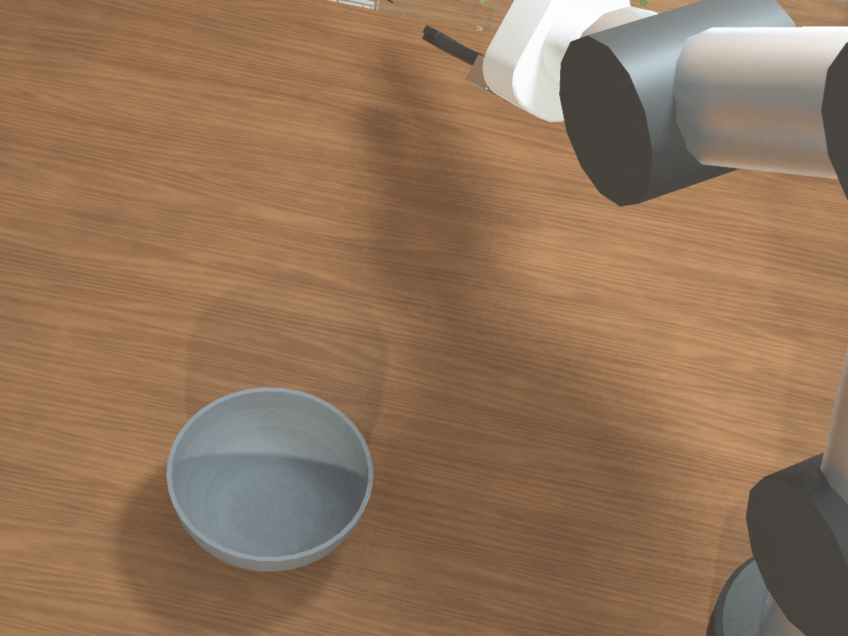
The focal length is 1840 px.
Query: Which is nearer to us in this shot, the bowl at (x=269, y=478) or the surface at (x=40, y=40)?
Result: The bowl at (x=269, y=478)
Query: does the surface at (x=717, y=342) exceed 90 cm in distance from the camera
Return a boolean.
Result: True
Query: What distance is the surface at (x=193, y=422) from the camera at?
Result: 115.6 cm
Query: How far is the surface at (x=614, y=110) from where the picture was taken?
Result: 100.8 cm
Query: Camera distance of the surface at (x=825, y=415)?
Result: 126.2 cm
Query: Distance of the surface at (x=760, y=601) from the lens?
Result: 112.8 cm
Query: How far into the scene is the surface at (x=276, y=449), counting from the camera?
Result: 119.4 cm
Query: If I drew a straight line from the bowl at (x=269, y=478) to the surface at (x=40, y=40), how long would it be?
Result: 43.8 cm
